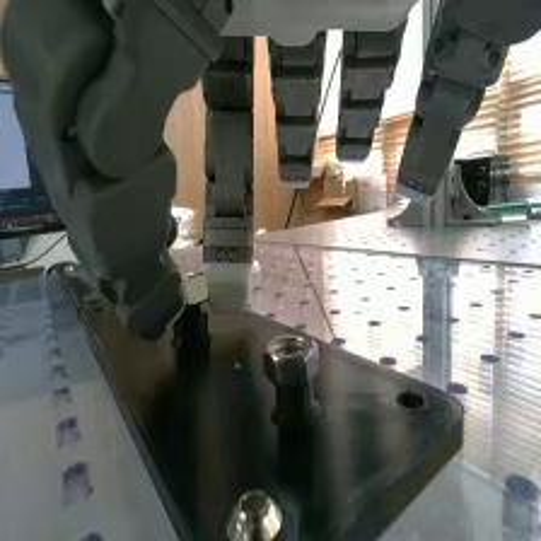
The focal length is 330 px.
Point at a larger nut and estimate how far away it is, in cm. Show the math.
Pixel: (291, 358)
Edge pixels: (264, 361), (317, 361)
Apparent size = 317 − 264 = 53 px
True size ≈ 1.3 cm
Depth = focal length × true size / apparent size = 330 × 1.3 / 53 = 8.1 cm
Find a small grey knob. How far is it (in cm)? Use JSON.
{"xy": [257, 518], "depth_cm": 5.7}
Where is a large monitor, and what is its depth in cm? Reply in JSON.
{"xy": [25, 204], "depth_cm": 87.4}
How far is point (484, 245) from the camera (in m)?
0.294
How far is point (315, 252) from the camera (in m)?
0.352
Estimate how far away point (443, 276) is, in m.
0.216
